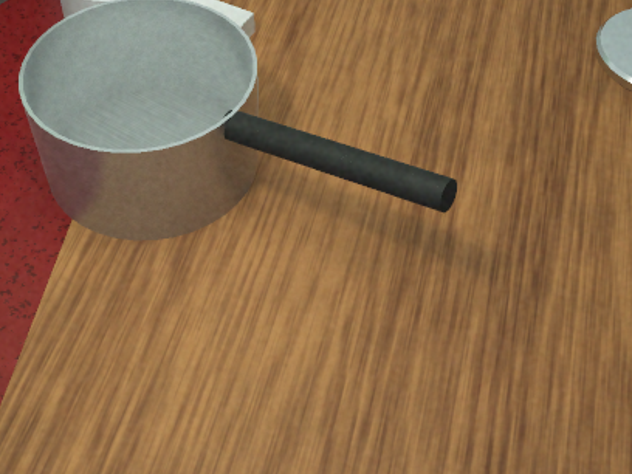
How far does the point at <230, 98> lie from the point of view of this shot?
79.5 cm from the camera.
For this image, determine the depth of the pot at <168, 98>.
It's roughly 81.1 cm from the lens.
how far is it the point at <166, 200> to the pot at <168, 98>
Somewhere around 15.4 cm.
Looking at this photo, would you say the point at <403, 188> is nearer to the camera than the point at <494, 295>? (yes/no)
yes
Camera-to-point at <214, 144> range?
That's 67.1 cm.
Estimate the distance between the camera and the point at <628, 65>.
83.0 cm.
